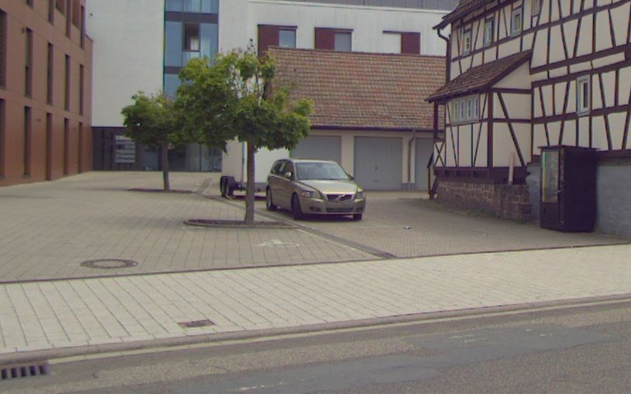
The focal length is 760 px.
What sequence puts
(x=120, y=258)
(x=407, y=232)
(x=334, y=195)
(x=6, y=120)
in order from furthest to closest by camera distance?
(x=6, y=120)
(x=334, y=195)
(x=407, y=232)
(x=120, y=258)

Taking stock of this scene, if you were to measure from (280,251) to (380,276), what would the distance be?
7.06 ft

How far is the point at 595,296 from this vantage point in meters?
9.03

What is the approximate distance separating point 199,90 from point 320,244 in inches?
190

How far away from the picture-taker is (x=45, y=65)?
34241 mm

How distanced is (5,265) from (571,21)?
13.8 m

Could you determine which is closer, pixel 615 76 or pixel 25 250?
pixel 25 250

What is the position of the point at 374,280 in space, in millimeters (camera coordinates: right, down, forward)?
(785, 1032, 9794)

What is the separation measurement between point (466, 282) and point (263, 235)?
179 inches

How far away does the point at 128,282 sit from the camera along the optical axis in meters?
9.38

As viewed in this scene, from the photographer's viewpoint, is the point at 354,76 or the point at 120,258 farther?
the point at 354,76

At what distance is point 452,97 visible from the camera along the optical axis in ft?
74.6

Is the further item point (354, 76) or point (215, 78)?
point (354, 76)

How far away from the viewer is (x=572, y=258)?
11844mm

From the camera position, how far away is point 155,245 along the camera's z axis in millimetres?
11905

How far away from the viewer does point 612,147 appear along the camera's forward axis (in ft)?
53.9

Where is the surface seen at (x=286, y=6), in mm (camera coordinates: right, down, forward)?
(-1625, -10959, 45251)

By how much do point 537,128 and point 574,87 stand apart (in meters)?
2.14

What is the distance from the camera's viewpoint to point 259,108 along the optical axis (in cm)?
1555

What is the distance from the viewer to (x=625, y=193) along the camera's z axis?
625 inches

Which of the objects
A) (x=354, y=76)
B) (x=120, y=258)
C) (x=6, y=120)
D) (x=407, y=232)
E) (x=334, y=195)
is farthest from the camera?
(x=354, y=76)

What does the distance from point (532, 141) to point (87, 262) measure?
13.3 meters

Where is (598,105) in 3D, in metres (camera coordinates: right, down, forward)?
(6.65, -2.07, 17.10)
